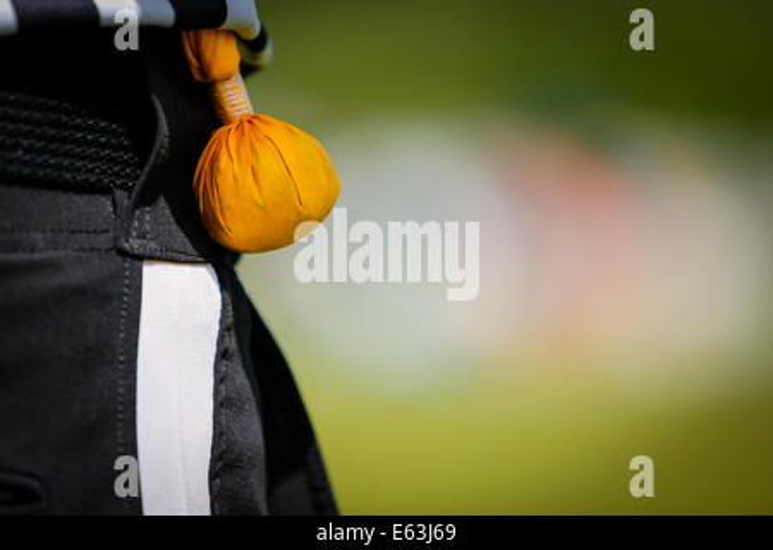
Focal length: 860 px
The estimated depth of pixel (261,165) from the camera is 398 millimeters.
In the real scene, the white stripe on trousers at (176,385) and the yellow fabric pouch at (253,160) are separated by 109 millimeters, point to point.
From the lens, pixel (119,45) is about 386 millimeters away.
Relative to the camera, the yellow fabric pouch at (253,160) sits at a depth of 400 millimeters.
